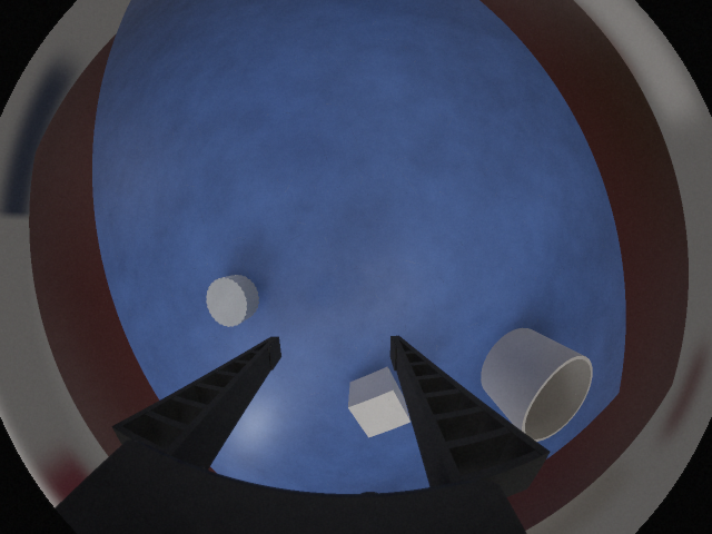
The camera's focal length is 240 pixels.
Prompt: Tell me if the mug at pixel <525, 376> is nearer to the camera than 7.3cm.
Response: no

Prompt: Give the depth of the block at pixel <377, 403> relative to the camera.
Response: It's about 17.0cm away.

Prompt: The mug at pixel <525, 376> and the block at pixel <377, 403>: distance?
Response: They're about 12.3cm apart.

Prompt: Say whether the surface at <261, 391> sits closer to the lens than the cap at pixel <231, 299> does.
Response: no

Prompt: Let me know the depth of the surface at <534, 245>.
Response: I'd say 19.9cm.

